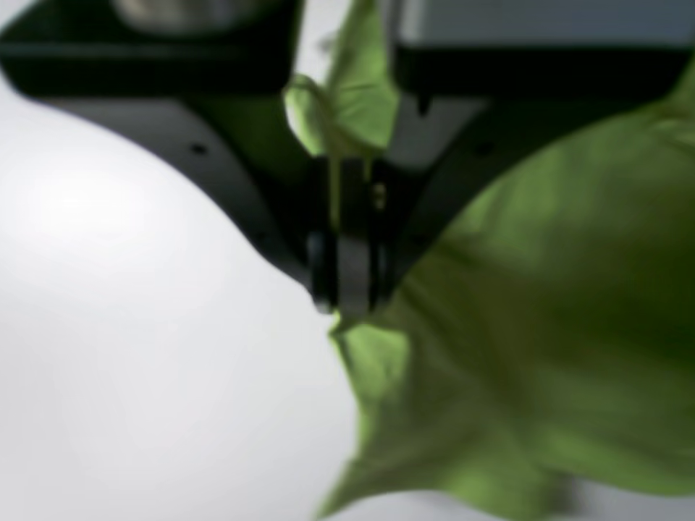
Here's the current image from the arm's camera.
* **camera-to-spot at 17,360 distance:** 230 mm
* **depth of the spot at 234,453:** 241 mm
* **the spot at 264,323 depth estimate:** 243 mm
